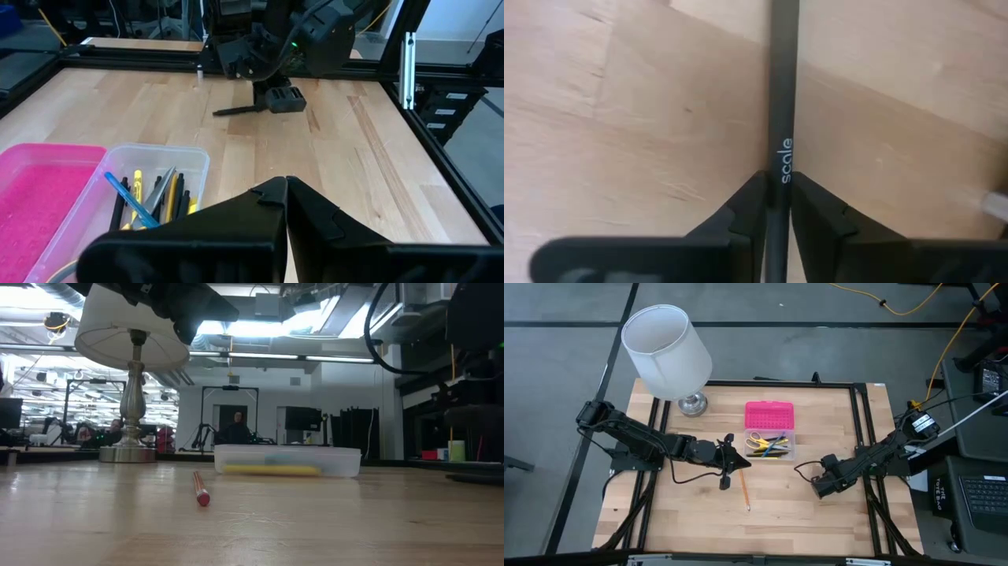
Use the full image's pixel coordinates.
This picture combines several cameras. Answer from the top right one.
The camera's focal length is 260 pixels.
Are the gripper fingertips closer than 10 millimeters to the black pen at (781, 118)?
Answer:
no
